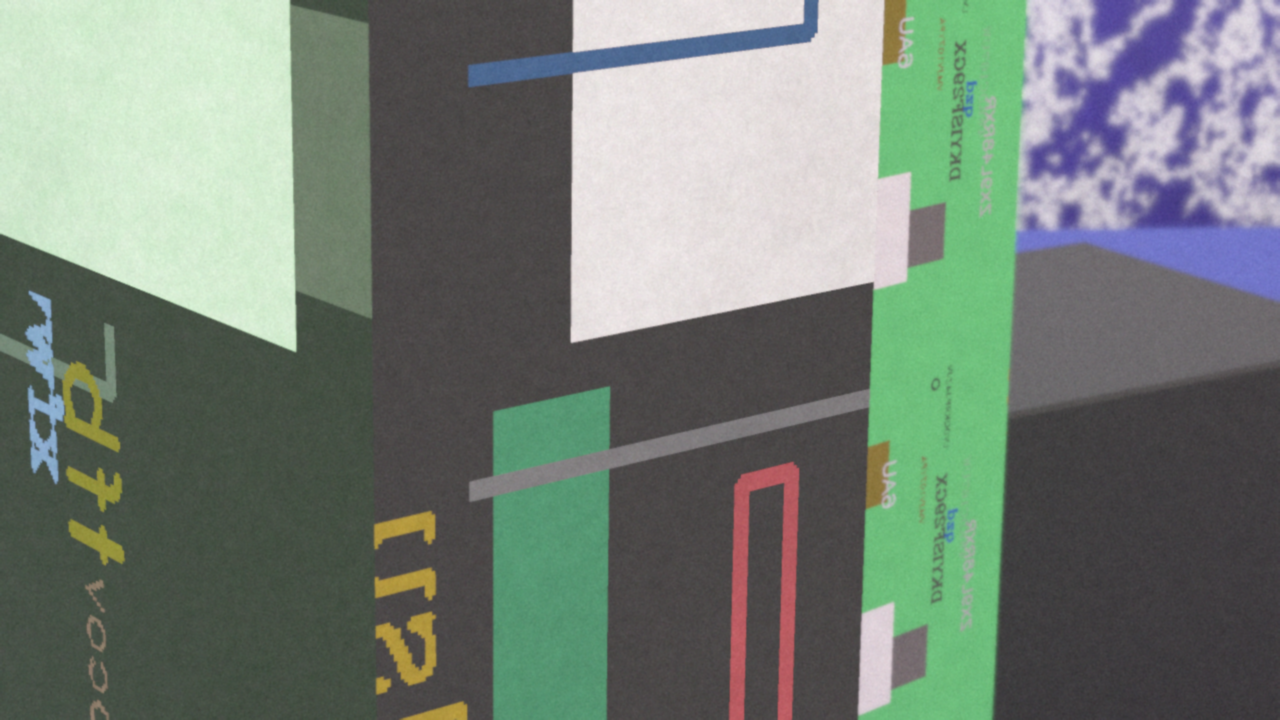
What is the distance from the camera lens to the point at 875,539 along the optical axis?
14.75 inches

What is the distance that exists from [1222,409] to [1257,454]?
0.040 ft

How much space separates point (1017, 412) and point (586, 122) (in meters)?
0.207

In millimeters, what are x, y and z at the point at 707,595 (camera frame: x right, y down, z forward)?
(6, 21, 264)

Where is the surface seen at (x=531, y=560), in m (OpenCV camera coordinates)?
(-0.009, 0.017, 0.250)

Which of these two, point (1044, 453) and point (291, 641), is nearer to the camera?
point (291, 641)

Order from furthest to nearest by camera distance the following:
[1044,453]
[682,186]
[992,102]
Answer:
1. [1044,453]
2. [992,102]
3. [682,186]

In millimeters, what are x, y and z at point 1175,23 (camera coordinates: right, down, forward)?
(830, -522, 4551)

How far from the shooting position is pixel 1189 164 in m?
4.630

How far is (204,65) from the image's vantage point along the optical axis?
0.247 meters

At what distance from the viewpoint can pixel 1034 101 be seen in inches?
176.56

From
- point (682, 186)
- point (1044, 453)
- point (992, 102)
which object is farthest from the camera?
point (1044, 453)

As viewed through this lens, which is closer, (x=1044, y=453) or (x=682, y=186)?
(x=682, y=186)

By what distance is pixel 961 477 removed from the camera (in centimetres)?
38.5

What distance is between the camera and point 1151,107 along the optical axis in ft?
15.004

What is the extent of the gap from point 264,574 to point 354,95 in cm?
4.7

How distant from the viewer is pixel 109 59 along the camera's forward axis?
260 millimetres

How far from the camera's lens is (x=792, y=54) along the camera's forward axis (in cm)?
25.6

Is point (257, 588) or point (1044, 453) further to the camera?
point (1044, 453)

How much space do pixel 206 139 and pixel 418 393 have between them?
31mm

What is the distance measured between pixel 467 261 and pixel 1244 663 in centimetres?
27.2

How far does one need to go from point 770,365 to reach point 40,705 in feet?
0.277

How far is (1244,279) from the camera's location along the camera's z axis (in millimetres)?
808
